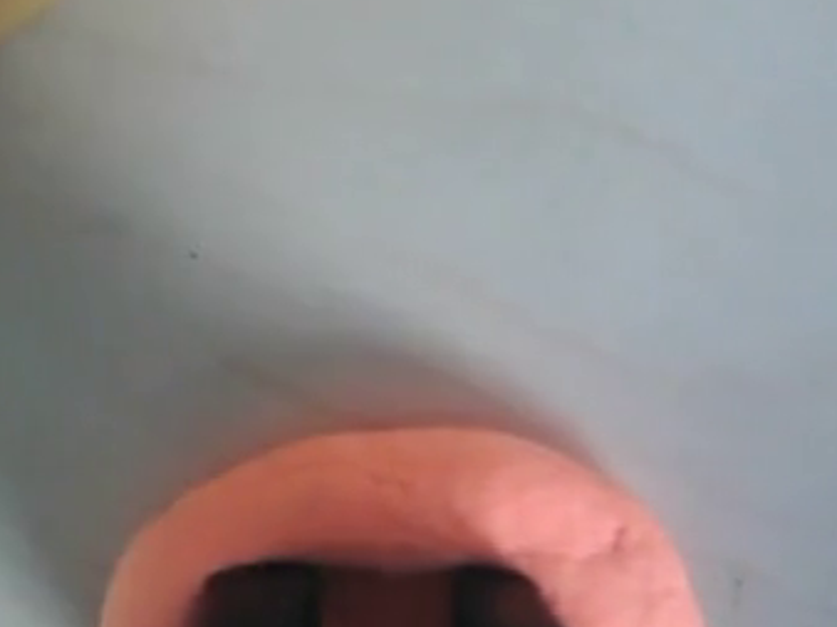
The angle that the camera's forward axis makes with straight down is 16°.
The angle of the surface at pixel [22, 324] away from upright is 90°.
